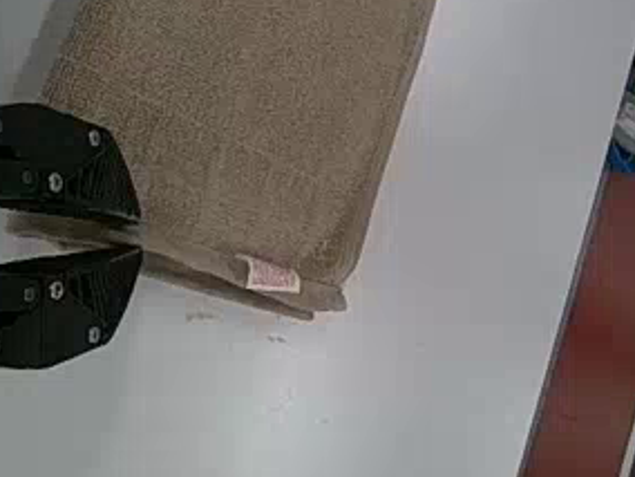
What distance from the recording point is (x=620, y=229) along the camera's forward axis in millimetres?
2124

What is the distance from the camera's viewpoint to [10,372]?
0.20 metres

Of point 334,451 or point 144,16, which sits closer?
point 144,16

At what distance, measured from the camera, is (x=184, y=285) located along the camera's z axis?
23.3 cm

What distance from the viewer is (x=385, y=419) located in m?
0.32

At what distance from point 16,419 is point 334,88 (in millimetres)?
214

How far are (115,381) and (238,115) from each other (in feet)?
0.45

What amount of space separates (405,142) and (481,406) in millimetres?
214

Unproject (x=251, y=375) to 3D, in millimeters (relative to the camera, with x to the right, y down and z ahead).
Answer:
(-36, 74, 262)

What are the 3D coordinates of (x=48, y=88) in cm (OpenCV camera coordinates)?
(-10.6, -5.9, 18.6)

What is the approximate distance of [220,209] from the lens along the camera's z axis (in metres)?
0.23

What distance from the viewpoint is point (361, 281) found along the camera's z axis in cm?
29.6

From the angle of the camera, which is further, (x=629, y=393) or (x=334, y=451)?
(x=629, y=393)

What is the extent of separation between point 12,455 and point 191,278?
105mm

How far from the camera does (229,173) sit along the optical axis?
8.92 inches

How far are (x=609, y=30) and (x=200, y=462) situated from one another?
456 millimetres

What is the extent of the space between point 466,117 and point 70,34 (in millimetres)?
244

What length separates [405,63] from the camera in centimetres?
28.1

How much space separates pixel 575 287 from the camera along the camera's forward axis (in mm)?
1973

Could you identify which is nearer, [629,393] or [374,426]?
[374,426]

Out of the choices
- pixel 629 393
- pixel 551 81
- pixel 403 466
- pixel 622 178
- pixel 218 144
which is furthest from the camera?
pixel 629 393

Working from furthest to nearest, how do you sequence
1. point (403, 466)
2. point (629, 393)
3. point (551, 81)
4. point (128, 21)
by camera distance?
point (629, 393) > point (551, 81) > point (403, 466) > point (128, 21)

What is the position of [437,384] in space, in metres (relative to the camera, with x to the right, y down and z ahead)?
(0.084, 0.102, 0.344)
